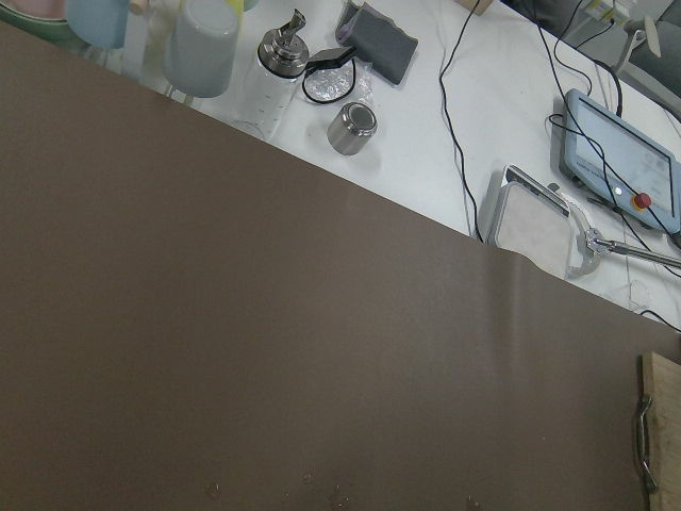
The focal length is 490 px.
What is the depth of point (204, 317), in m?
0.433
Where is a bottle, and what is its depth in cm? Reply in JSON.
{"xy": [278, 68], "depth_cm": 50.2}
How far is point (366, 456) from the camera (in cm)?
45.2
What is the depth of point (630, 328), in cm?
67.6
